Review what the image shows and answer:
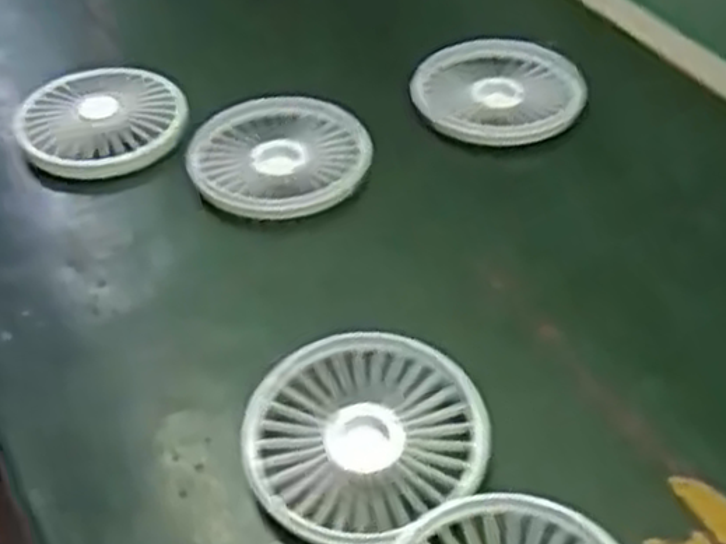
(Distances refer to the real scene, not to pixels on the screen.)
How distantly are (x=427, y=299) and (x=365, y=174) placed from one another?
8.5 cm

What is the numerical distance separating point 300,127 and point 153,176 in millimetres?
80

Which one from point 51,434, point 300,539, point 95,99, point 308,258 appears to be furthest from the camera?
point 95,99

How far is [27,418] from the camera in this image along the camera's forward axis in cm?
41.6

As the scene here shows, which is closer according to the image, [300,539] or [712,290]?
[300,539]

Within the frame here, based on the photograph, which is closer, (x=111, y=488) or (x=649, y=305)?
(x=111, y=488)

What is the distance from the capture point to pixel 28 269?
47.2 cm

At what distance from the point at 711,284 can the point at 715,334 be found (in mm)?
28

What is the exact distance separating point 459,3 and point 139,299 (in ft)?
1.025

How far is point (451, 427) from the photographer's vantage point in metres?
0.396

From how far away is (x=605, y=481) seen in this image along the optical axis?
39.4 cm

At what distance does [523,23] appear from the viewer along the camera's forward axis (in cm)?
63.8

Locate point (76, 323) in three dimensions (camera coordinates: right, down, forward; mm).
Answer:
(-127, 23, 456)

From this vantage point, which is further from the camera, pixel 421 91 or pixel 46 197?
pixel 421 91

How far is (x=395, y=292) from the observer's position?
17.72 inches

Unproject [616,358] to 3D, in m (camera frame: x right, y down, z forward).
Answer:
(0.105, 0.036, 0.432)

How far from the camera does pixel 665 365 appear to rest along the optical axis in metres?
0.427

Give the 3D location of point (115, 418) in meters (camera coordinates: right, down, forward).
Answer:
(-0.100, 0.059, 0.417)

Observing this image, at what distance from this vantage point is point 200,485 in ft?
1.295

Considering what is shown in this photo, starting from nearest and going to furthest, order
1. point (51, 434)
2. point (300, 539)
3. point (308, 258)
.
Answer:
point (300, 539)
point (51, 434)
point (308, 258)

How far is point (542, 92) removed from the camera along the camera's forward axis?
0.547 m
